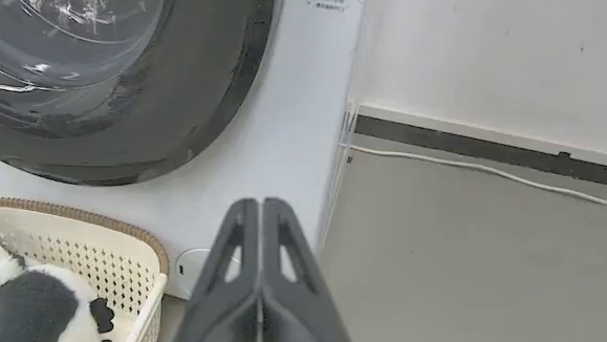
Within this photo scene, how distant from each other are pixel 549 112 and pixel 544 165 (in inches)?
4.33

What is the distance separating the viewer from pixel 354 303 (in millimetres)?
745

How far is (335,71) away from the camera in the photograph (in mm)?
429

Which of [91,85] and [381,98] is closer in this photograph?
[91,85]

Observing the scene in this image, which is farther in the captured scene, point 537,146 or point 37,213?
point 537,146

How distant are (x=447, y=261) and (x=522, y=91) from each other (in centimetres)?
35.5

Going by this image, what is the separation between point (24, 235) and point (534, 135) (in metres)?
0.886

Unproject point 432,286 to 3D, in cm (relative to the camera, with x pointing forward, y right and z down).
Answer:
(79.1, 19.1, 17.4)

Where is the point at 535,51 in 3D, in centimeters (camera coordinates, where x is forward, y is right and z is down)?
(92.1, 39.1, -20.3)

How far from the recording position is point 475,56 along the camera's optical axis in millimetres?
946

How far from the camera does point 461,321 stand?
74.6 cm

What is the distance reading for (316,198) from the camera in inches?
20.17

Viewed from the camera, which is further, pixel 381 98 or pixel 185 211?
pixel 381 98

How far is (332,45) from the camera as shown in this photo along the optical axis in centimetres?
41.7

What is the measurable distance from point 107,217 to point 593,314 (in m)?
0.699

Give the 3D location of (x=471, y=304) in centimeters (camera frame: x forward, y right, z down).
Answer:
(77.0, 24.2, 19.4)

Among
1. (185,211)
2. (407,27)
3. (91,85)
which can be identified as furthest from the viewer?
(407,27)

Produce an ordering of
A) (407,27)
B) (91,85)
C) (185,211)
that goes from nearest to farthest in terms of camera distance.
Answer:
(91,85)
(185,211)
(407,27)

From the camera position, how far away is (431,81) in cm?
99.0

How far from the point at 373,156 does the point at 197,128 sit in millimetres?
640

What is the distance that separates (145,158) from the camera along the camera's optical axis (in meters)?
0.471

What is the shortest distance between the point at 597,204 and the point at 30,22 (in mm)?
973

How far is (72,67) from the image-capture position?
50.9cm
